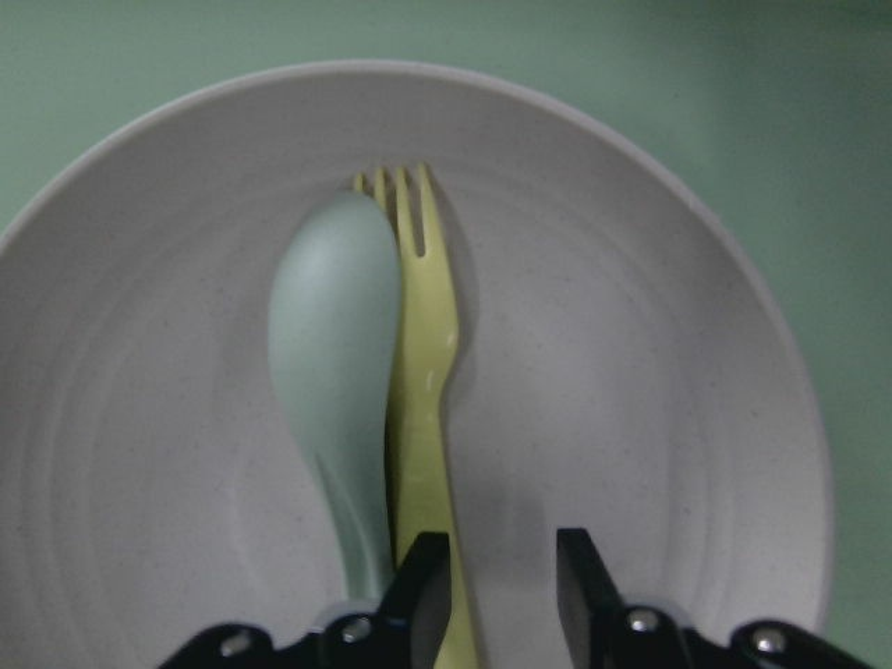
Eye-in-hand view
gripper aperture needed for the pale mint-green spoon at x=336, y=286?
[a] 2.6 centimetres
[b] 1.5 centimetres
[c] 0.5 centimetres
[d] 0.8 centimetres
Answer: [a] 2.6 centimetres
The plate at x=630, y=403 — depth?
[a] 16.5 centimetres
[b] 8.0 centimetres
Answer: [a] 16.5 centimetres
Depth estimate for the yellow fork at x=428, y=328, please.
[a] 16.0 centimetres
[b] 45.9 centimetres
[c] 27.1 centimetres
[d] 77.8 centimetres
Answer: [a] 16.0 centimetres
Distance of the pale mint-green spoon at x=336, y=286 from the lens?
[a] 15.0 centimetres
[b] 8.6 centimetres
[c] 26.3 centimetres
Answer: [a] 15.0 centimetres
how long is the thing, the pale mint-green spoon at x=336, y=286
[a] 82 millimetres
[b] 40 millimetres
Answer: [a] 82 millimetres
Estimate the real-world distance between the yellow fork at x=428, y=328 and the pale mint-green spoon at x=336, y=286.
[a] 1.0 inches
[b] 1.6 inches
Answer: [a] 1.0 inches
